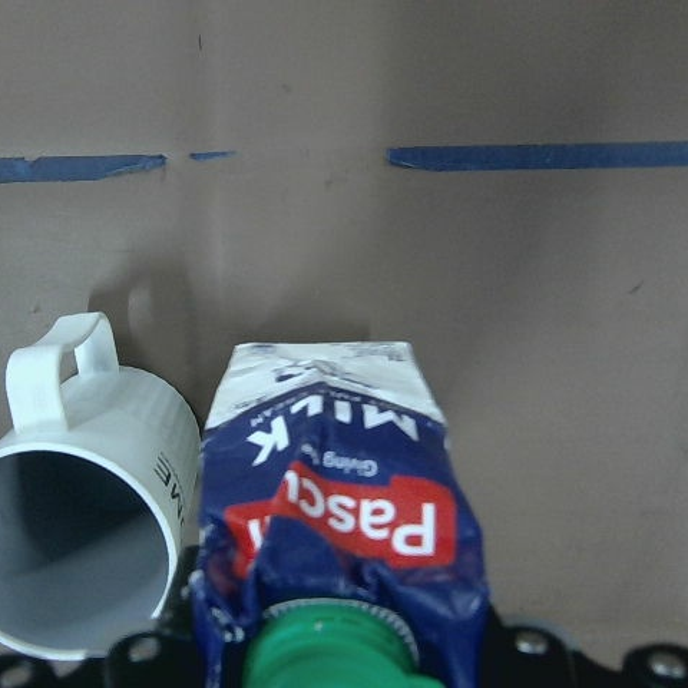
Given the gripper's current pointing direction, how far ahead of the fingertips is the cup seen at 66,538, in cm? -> 12.7 centimetres more.
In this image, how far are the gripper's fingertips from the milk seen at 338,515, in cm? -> 3.2 centimetres.
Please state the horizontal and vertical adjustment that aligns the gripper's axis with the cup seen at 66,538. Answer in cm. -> It's 10.1 centimetres left and 3.8 centimetres down.
